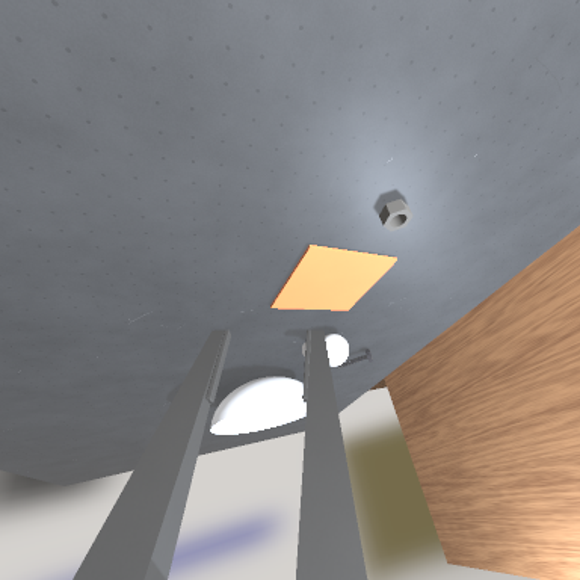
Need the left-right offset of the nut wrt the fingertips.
right 6.8 cm
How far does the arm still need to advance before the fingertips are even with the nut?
10.6 cm
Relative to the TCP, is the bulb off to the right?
yep
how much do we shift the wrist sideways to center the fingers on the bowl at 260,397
left 6.5 cm
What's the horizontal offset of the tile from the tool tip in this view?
right 2.7 cm
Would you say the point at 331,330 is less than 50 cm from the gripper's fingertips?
yep
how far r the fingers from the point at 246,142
9.5 cm
